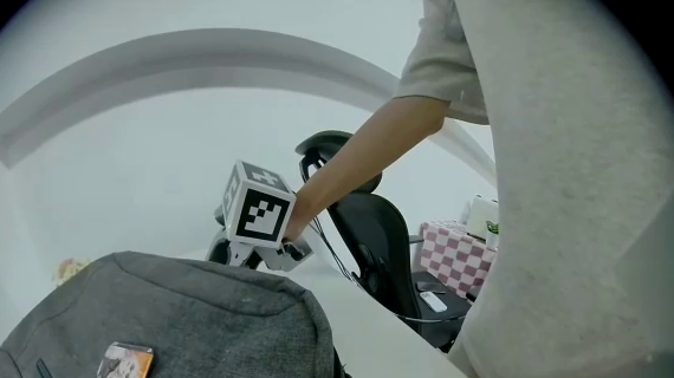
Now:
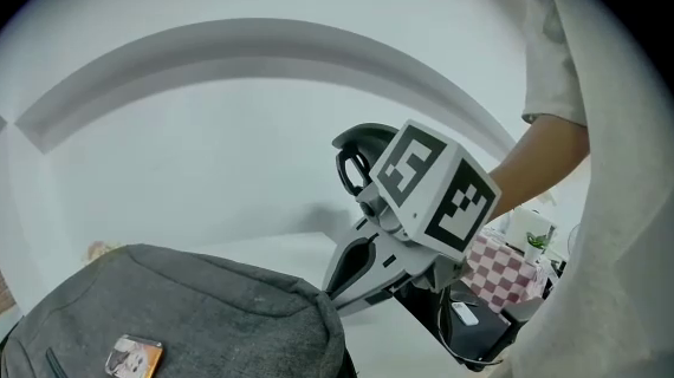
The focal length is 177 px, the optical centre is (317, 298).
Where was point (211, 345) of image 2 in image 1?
[202, 343]
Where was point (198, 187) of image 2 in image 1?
[167, 198]
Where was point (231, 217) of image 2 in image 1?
[201, 227]
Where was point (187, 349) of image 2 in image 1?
[178, 353]
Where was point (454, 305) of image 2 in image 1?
[422, 295]
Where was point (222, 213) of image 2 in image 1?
[193, 223]
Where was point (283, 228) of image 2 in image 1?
hidden
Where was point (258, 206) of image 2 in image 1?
hidden
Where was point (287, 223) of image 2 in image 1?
hidden
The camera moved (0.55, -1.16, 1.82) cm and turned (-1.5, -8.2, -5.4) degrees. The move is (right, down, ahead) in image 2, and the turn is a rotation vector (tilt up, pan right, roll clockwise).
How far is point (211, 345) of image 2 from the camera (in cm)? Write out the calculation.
In image 1: (202, 343)
Lens distortion: too large to triangulate
Estimated depth ≈ 13.5 cm
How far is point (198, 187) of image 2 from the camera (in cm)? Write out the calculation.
In image 1: (167, 198)
Lens distortion: too large to triangulate
Estimated depth ≈ 50.6 cm
